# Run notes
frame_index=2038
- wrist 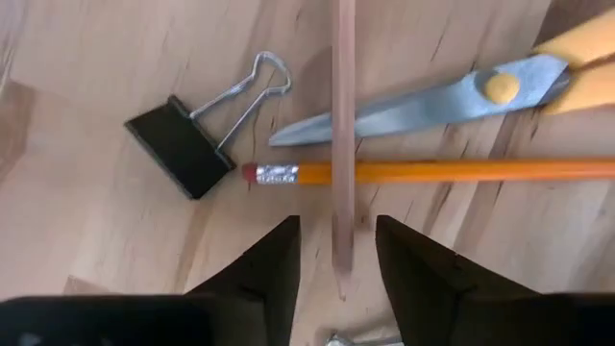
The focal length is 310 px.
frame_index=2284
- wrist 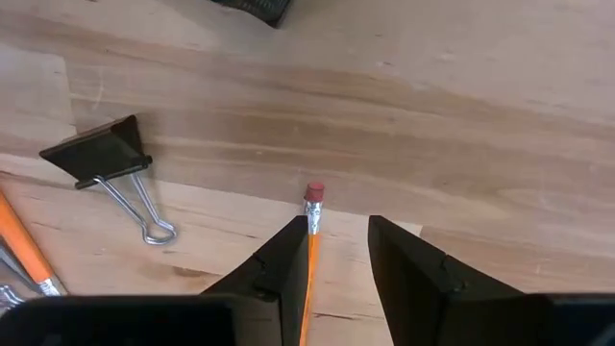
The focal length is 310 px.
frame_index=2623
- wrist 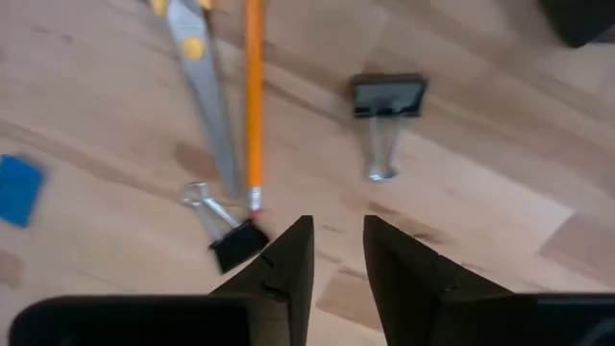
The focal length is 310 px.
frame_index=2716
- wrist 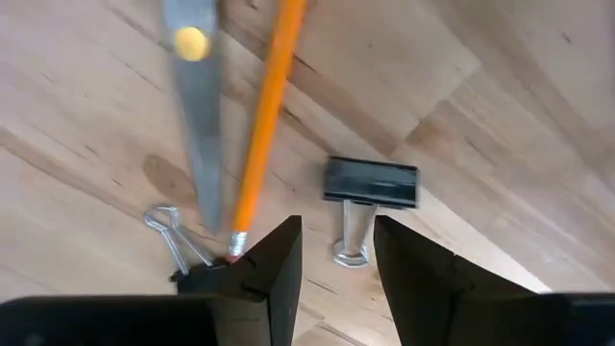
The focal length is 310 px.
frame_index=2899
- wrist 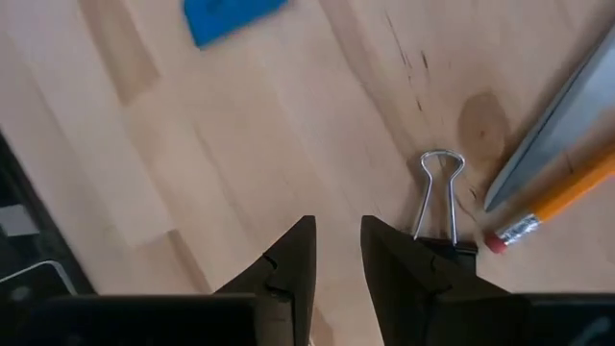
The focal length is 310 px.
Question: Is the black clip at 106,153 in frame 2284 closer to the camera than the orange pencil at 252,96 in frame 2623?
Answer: yes

